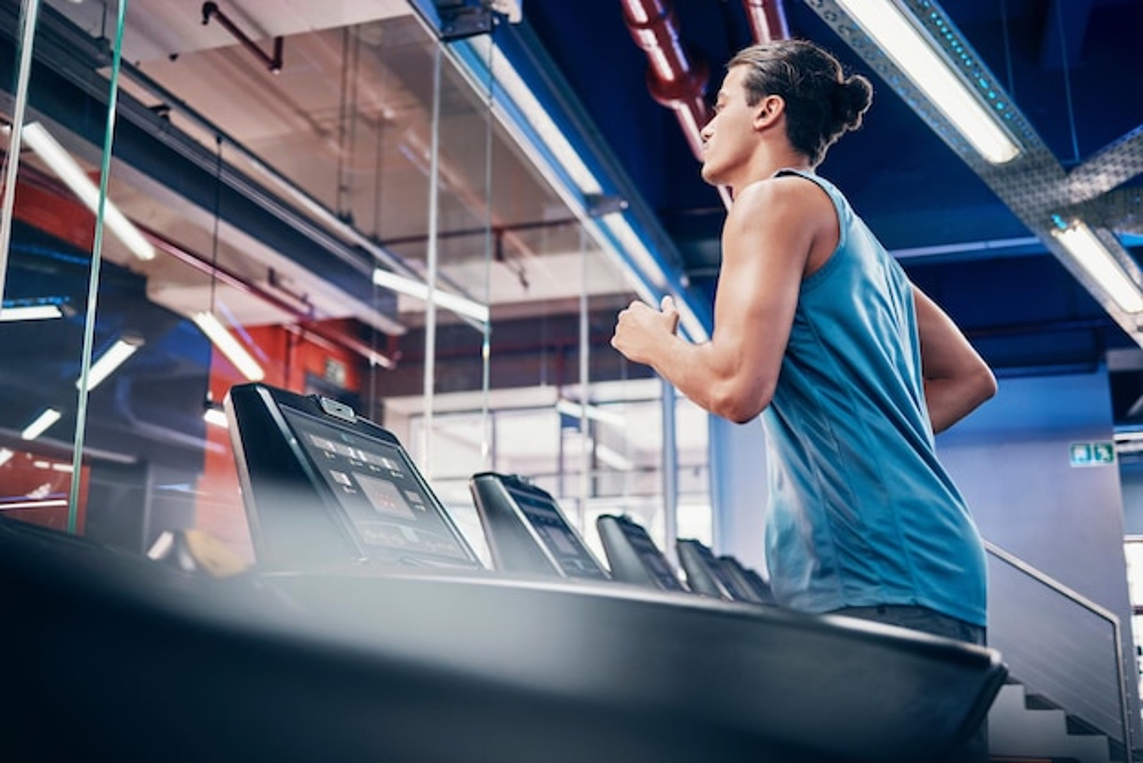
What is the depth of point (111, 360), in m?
4.840
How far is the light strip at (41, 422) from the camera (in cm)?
236.3
